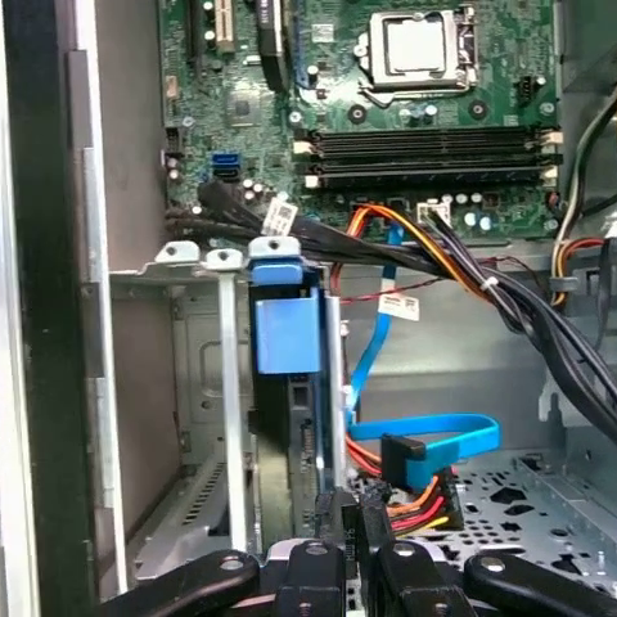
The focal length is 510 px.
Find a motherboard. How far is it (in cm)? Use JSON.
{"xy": [413, 106], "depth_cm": 31.5}
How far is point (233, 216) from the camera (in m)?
0.258
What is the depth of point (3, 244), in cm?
33.8
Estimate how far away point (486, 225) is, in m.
0.310
